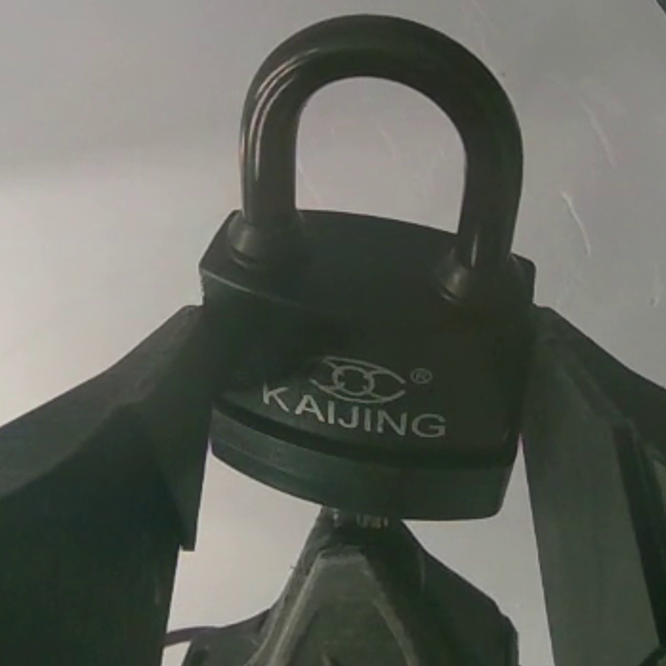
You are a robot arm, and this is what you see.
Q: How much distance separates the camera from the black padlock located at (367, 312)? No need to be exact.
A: About 13 centimeters.
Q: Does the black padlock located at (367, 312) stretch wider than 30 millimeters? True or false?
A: True.
